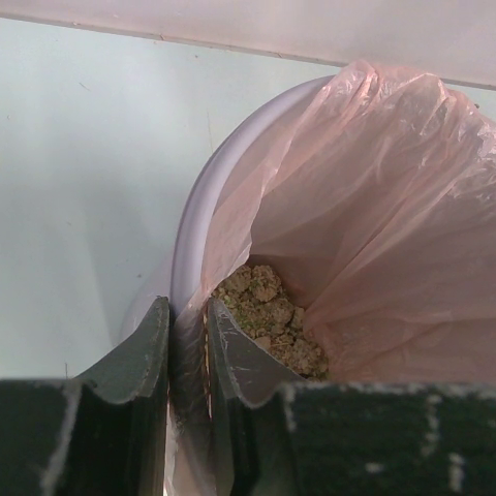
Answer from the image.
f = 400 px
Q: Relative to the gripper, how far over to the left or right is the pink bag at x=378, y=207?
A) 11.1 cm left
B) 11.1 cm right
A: B
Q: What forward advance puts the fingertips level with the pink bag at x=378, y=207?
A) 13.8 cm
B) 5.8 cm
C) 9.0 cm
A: C
